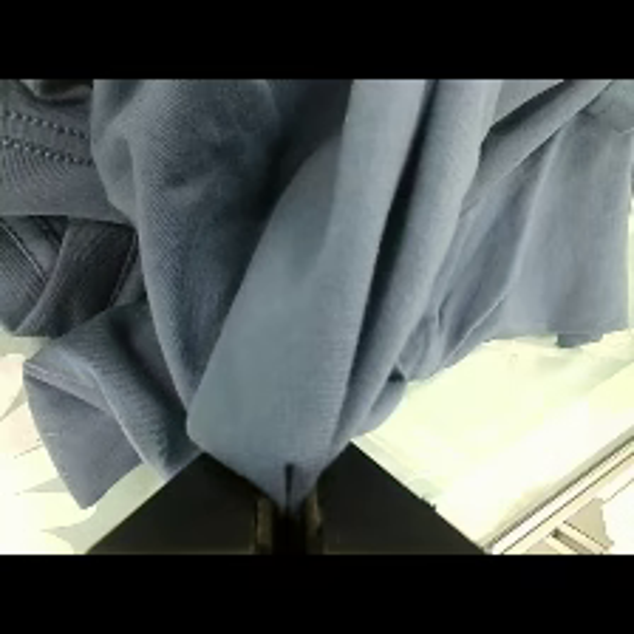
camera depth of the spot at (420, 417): 32.1 centimetres
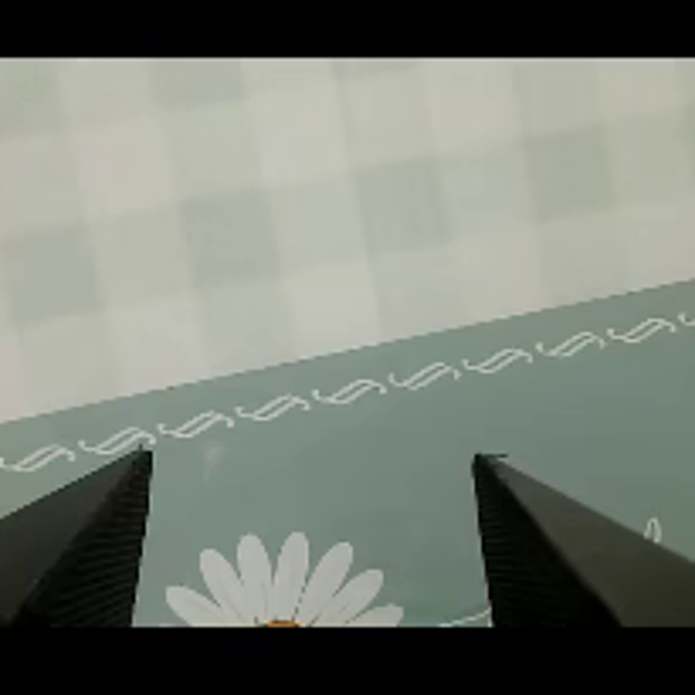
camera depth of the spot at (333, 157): 35.7 centimetres
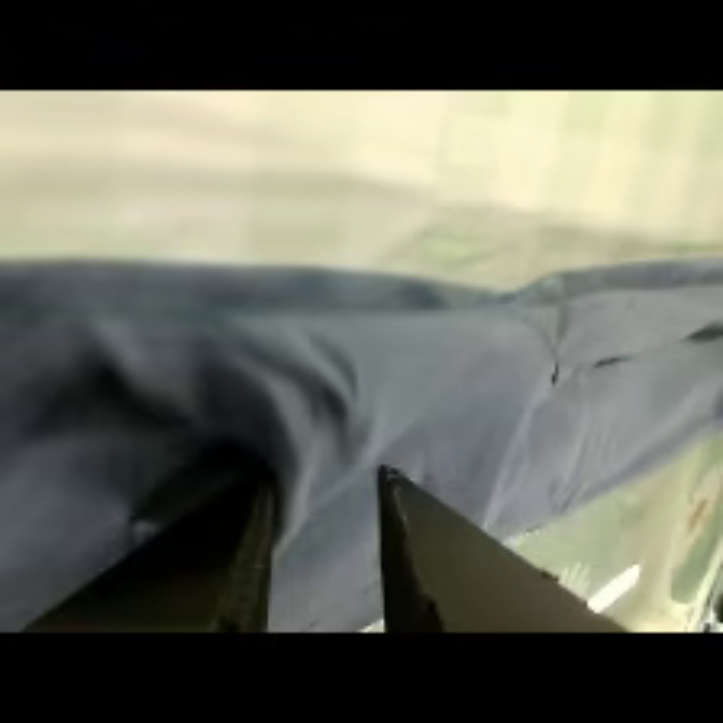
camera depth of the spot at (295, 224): 22.0 centimetres
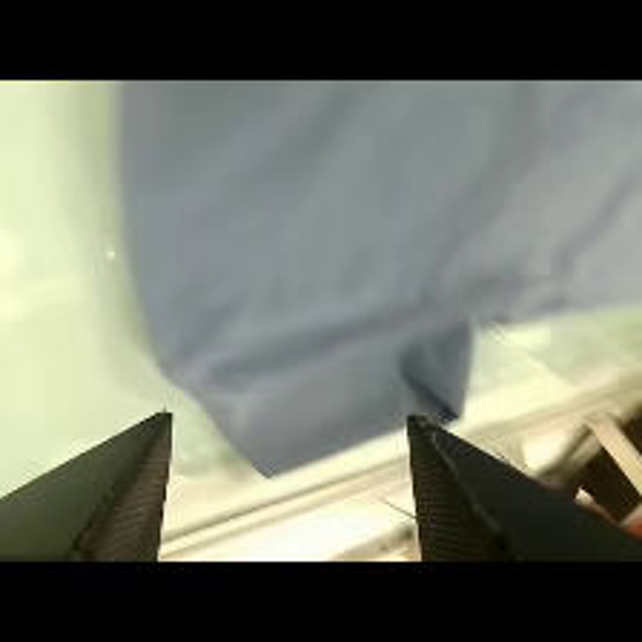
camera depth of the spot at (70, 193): 20.6 centimetres
